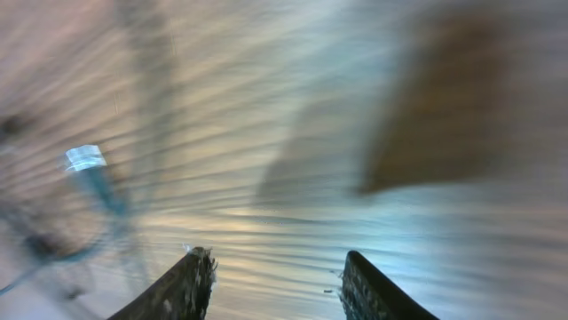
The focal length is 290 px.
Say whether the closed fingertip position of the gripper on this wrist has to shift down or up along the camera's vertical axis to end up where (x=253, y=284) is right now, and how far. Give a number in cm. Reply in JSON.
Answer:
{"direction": "down", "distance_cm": 3.5}

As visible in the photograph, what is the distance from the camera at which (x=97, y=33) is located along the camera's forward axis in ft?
0.435

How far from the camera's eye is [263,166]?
0.126 m

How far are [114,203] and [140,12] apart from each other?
117mm

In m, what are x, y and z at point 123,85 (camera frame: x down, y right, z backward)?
(-0.035, -0.077, -0.139)

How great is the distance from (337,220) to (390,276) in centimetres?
3.3

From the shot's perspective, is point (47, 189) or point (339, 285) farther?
point (47, 189)

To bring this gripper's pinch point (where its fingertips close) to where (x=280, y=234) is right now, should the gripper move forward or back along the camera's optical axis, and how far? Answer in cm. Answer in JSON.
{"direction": "forward", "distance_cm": 4.2}

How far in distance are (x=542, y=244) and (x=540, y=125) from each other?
0.136ft

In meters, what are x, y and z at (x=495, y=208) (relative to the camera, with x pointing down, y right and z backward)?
(0.017, 0.072, -0.096)

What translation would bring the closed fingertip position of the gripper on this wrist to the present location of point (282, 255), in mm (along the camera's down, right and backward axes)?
(13, 1, -47)

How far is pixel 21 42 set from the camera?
6.10 inches

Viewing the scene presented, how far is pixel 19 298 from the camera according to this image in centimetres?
32.6

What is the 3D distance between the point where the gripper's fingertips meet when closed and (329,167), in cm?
4.1

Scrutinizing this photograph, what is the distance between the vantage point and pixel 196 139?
0.134 m

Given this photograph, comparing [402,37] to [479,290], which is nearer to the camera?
[402,37]

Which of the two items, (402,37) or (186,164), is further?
(186,164)

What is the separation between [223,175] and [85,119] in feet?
0.295

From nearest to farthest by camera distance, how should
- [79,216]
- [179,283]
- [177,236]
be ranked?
[179,283]
[177,236]
[79,216]

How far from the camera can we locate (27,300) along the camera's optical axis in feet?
1.043

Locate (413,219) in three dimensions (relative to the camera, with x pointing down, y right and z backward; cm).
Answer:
(2.3, 5.0, -10.8)

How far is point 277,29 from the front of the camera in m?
0.101

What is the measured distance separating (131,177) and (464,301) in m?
0.172

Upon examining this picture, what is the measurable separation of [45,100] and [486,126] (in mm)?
217

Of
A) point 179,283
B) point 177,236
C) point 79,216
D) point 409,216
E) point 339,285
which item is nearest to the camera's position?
point 179,283

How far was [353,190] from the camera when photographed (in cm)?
11.4

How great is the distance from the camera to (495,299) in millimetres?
108
